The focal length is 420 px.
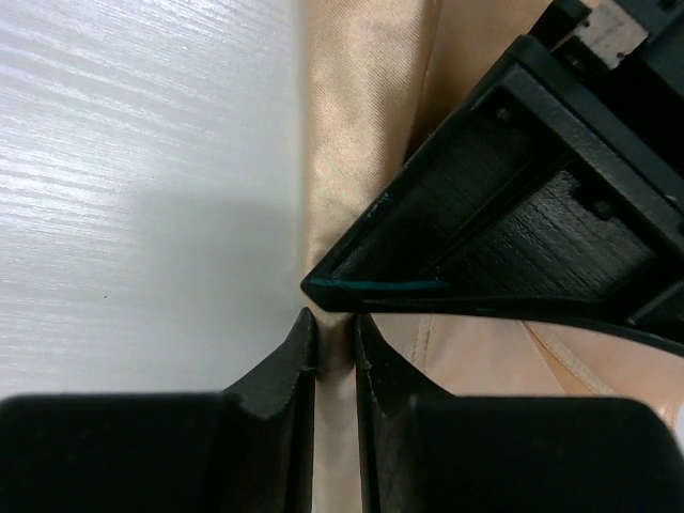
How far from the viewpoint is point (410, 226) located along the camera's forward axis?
4.31 inches

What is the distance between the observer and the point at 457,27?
0.430 ft

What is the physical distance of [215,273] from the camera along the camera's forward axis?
5.40 inches

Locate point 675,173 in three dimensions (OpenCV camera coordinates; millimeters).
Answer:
(62, -16, 76)

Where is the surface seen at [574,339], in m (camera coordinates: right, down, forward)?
(0.115, 0.040, 0.204)

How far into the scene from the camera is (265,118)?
0.417ft

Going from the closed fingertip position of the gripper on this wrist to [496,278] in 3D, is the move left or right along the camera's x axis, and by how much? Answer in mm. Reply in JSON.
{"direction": "right", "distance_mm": 42}

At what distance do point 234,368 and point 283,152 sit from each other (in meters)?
0.078

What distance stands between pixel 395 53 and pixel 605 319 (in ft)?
0.303

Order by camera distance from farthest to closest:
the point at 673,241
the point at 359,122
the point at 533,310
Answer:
the point at 359,122 → the point at 533,310 → the point at 673,241

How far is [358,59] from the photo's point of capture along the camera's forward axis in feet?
0.412

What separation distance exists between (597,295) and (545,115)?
46mm

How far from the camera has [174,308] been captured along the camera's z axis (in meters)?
0.137

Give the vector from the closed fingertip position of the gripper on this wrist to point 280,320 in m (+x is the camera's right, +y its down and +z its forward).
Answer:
(-0.019, 0.002, 0.001)

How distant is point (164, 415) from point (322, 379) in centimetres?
11.4

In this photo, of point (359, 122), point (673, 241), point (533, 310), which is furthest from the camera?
point (359, 122)

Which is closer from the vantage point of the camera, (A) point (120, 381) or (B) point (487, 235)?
(B) point (487, 235)

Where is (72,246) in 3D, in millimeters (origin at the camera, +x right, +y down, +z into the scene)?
(-78, -3, 121)

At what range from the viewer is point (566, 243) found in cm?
9.6

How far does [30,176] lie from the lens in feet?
0.368

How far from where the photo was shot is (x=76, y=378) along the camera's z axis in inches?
5.24

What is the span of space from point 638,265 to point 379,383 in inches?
2.51

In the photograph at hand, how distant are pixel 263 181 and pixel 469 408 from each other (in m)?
0.111

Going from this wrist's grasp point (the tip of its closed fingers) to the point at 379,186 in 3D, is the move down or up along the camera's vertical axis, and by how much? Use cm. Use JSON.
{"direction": "up", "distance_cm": 4.3}

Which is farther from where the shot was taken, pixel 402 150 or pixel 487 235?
pixel 402 150

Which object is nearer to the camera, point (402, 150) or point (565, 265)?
point (565, 265)

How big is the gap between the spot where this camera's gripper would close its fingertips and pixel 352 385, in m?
0.026
